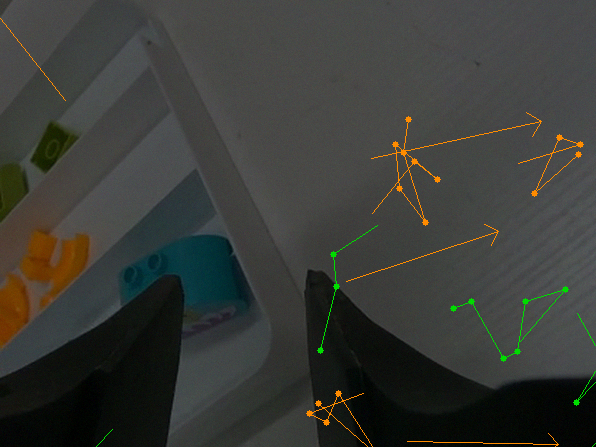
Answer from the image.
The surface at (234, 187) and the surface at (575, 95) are 15 centimeters apart.
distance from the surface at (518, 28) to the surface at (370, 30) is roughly 7 centimeters
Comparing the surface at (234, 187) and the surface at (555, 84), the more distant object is the surface at (234, 187).
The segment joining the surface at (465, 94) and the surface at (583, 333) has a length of 10 centimeters.
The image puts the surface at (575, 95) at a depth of 21 centimeters.
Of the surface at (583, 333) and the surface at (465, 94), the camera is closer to the surface at (583, 333).
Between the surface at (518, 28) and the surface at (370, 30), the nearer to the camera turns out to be the surface at (518, 28).
